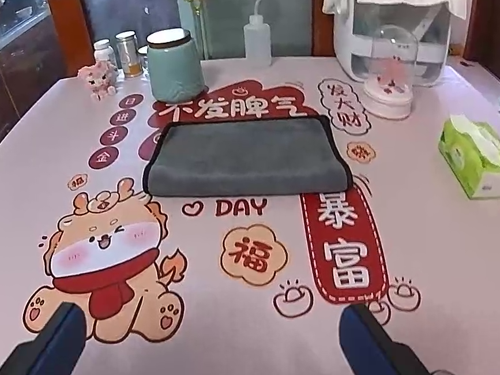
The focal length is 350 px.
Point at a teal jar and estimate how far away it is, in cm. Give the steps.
Pixel: (177, 81)
Edge pixels: (148, 71), (200, 60)
Span in pixels = sqrt((200 - 148)**2 + (71 - 60)**2) = 53 px
Real span ~ 10.5 cm
Distance = focal length * real span / span in pixels = 350 * 10.5 / 53 = 69.3 cm
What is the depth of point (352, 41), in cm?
63.4
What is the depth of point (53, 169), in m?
0.600
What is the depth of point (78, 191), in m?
0.546
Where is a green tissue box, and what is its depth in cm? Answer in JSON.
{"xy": [488, 172], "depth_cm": 39.8}
